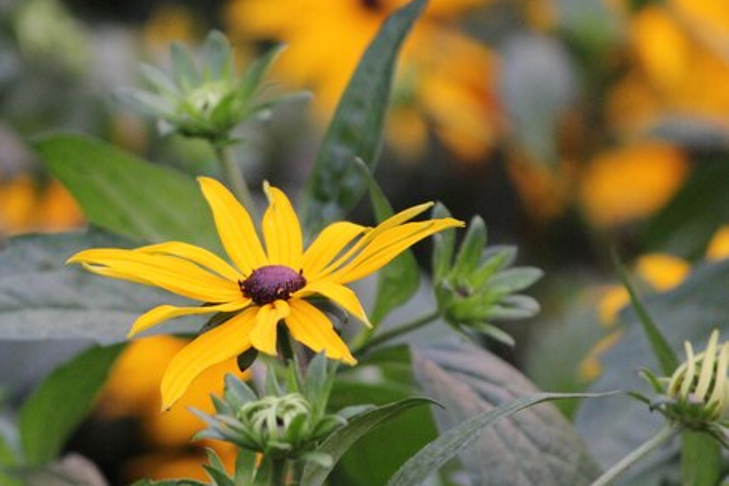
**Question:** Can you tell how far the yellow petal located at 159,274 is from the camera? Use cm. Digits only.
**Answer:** 41.0

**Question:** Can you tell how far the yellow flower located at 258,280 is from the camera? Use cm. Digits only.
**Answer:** 41.3

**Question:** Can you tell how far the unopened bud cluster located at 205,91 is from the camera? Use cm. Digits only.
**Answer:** 47.3

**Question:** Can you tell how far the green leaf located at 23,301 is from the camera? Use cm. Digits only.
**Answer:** 44.5

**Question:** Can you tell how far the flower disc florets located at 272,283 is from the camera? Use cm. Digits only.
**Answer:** 41.2

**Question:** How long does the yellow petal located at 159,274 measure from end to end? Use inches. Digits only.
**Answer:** 1.2

